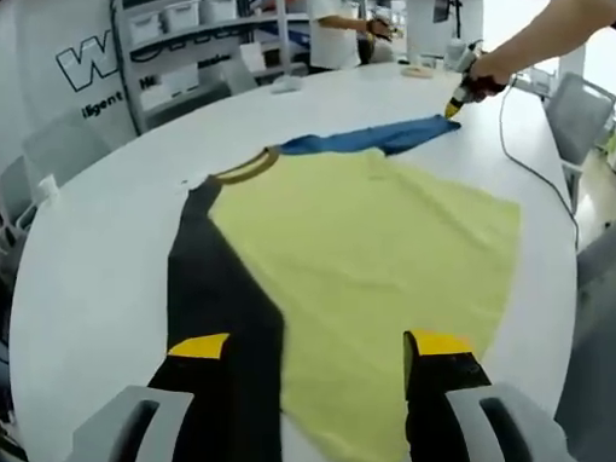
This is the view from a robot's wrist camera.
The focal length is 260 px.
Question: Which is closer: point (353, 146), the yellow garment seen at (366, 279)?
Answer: The yellow garment seen at (366, 279) is the nearer one.

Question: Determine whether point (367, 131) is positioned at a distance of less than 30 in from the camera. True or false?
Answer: True

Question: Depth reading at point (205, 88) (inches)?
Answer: I'd say 69.6 in.

